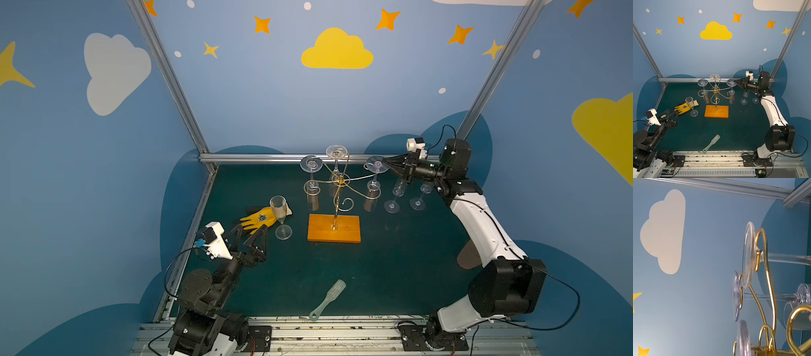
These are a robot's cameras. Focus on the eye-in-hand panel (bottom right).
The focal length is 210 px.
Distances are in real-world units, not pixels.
The distance of pixel (661, 236) from pixel (664, 205) is about four inches.
Pixel (685, 233) and pixel (780, 217) sit about sixteen inches from each other.
In this image, the depth of pixel (780, 217) is roughly thirty-four inches.
The distance of pixel (639, 278) from pixel (759, 214) is about twenty-one inches.
In camera coordinates, pixel (639, 278) has a depth of thirty-three inches.
In this image, the depth of pixel (805, 199) is roughly thirty-four inches.
The picture puts pixel (661, 236) at a depth of thirty-three inches.
